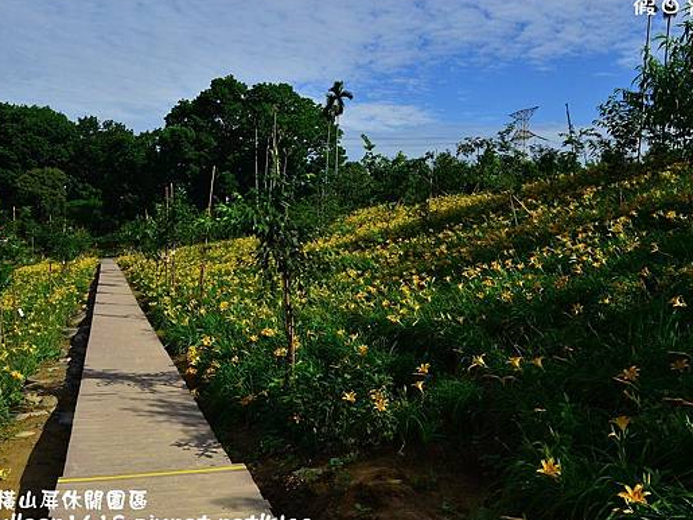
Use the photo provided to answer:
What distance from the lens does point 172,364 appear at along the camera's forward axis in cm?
644

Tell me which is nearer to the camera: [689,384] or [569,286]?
[689,384]

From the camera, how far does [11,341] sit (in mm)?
7421

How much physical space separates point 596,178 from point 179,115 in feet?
116

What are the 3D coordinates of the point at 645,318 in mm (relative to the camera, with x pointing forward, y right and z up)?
(4243, 2089, -409)

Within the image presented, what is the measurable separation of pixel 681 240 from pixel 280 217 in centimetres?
368

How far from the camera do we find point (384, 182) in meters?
21.2

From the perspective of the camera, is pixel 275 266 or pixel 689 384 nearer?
pixel 689 384

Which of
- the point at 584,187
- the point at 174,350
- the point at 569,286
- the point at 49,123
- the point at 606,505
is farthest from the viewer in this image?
the point at 49,123

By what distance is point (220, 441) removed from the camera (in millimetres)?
4535

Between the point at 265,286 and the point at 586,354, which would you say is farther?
the point at 265,286

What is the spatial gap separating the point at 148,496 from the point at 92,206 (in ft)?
128

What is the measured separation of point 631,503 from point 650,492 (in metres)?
0.12

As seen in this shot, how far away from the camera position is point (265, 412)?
15.4 ft

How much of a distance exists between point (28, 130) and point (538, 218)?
157 ft

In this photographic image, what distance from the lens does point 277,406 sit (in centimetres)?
453

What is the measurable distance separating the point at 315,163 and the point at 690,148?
3065 cm

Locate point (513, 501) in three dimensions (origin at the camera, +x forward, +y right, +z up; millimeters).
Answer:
(2983, 823, -1191)

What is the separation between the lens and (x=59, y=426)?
5030 millimetres

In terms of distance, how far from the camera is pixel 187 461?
3746 mm

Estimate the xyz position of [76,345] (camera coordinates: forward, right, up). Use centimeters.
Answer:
(820, -367, -116)

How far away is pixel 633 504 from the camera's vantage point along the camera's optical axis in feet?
8.28

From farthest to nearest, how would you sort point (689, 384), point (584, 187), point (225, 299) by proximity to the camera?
point (584, 187) → point (225, 299) → point (689, 384)
